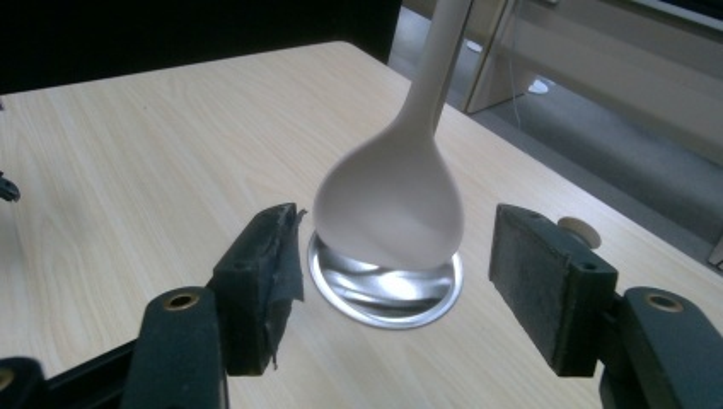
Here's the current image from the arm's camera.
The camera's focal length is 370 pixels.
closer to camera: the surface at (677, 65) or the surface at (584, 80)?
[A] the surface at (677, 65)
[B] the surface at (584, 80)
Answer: [A] the surface at (677, 65)
